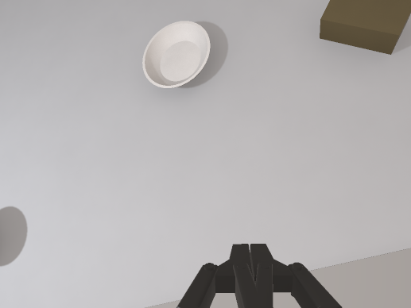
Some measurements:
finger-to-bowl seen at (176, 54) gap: 10 inches
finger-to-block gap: 9 inches
